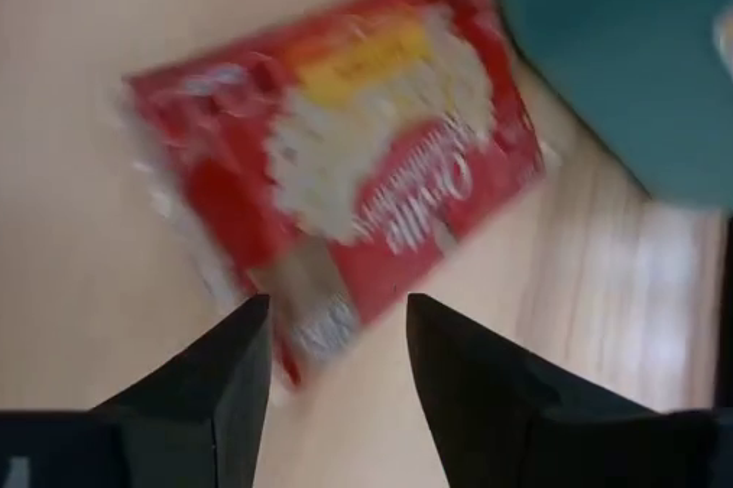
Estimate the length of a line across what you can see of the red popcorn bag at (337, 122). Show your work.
Physical span ≈ 9.8 cm
Edges: (302, 21), (398, 298)
Span in the image = √((398 − 302)² + (298 − 21)²) = 293 px
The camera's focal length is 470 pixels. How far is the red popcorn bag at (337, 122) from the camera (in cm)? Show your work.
Depth = focal length × physical span / span in the image = 470 × 9.8 / 293 = 15.7 cm
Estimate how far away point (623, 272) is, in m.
0.29
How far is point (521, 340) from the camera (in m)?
0.23
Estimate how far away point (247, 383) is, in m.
0.08
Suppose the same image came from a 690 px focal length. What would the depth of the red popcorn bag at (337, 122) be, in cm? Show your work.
Depth = focal length × physical span / span in the image = 690 × 9.8 / 293 = 23.1 cm
